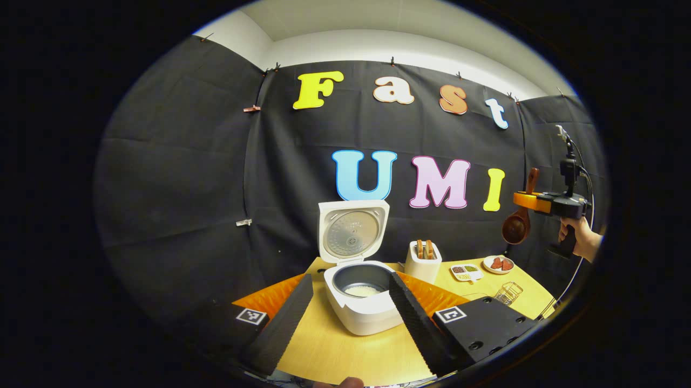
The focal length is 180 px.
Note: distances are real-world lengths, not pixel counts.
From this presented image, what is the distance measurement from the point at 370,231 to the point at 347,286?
23.9 centimetres

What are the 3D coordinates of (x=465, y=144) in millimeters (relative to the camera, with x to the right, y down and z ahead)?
(659, -336, 757)

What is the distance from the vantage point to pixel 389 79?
75.7cm

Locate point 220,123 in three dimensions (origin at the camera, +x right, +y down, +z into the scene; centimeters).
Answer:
(-61.5, -40.9, 59.8)

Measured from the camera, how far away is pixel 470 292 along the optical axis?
458 millimetres

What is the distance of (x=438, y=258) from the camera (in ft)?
1.83

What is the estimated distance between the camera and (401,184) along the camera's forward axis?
2.755 ft

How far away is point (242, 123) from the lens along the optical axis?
746mm

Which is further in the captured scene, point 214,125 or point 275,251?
point 275,251

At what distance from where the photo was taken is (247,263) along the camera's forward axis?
814 millimetres

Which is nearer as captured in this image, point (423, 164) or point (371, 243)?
point (371, 243)

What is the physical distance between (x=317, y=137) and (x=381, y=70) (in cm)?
62.4

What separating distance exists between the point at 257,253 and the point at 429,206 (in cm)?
102.0

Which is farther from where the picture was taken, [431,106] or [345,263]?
[431,106]

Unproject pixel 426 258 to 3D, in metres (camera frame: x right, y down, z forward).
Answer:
(0.310, 0.272, 0.587)

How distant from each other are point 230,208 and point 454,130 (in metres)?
1.28

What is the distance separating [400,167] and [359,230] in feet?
1.51

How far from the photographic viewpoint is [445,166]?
79.6 centimetres

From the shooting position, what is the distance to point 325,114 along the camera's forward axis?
828mm

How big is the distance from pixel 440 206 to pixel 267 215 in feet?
3.11

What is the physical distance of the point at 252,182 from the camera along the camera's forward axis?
0.85 metres
